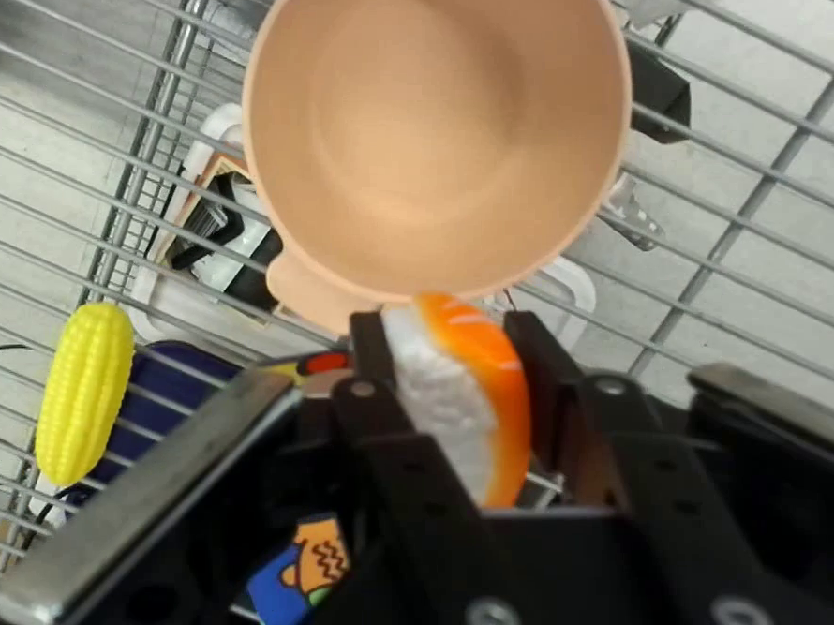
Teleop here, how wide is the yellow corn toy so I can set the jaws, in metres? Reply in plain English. My estimate is 0.031 m.
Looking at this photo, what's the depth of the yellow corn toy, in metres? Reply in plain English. Close to 0.276 m.
